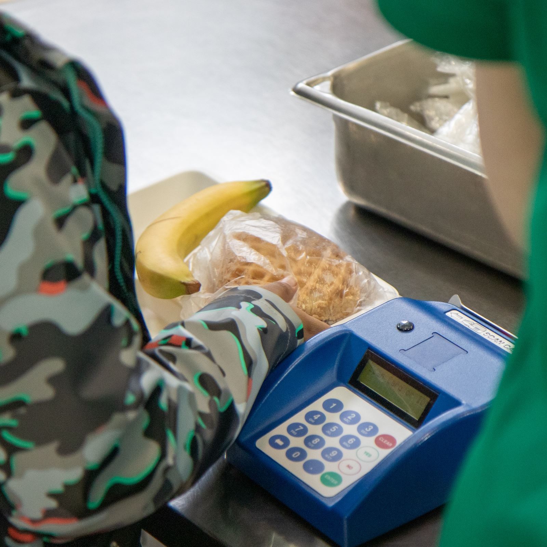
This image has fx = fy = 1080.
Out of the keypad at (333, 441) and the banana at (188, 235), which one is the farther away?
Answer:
banana
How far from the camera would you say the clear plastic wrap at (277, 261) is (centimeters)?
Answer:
110.2
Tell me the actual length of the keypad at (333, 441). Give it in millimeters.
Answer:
120
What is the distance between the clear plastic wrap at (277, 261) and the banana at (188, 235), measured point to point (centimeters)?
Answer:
14.4
